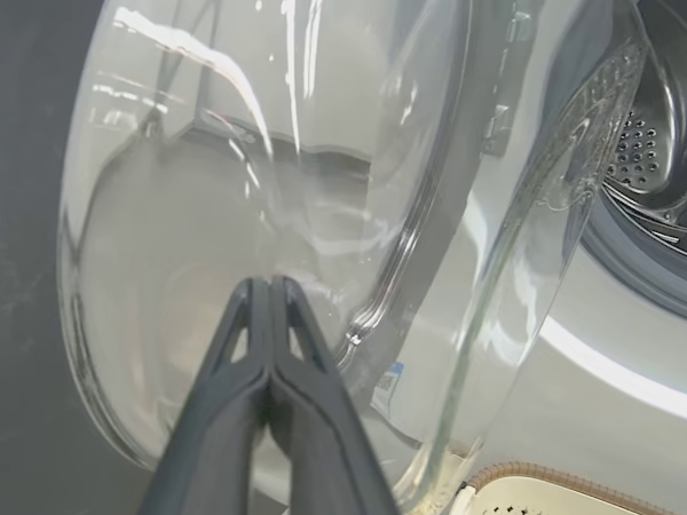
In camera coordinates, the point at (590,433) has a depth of 54.1 cm.
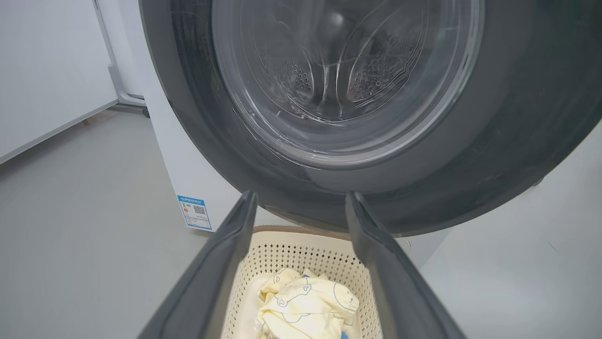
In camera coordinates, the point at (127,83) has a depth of 95.8 cm.
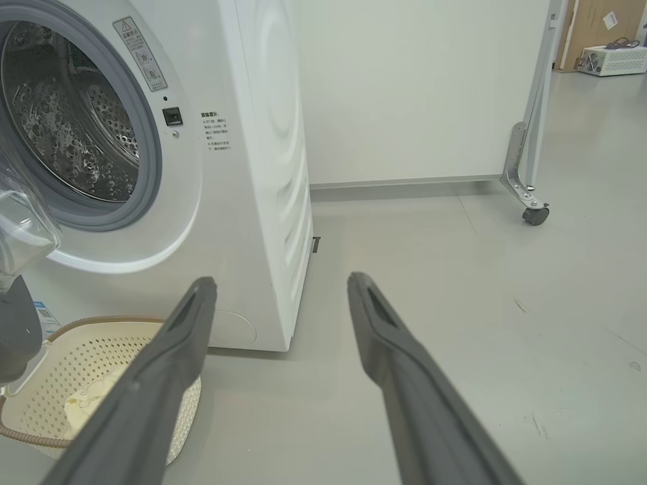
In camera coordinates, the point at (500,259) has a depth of 85.9 cm.
